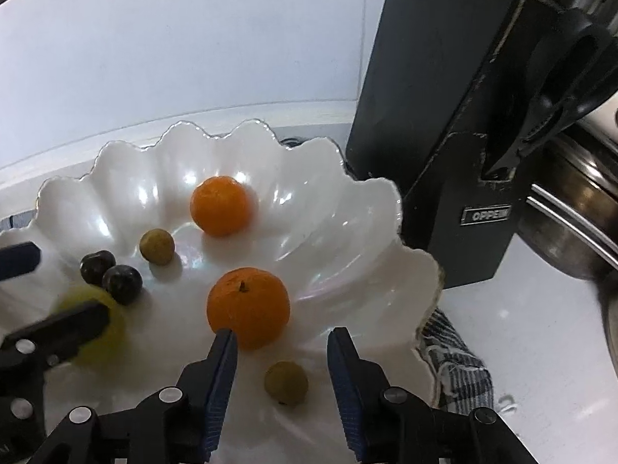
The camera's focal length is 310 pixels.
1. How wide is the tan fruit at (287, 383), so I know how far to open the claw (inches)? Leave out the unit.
0.9
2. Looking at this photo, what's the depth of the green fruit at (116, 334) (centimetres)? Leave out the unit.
15.6
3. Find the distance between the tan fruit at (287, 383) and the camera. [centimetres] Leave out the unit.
14.7
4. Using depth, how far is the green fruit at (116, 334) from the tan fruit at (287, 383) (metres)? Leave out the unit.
0.099
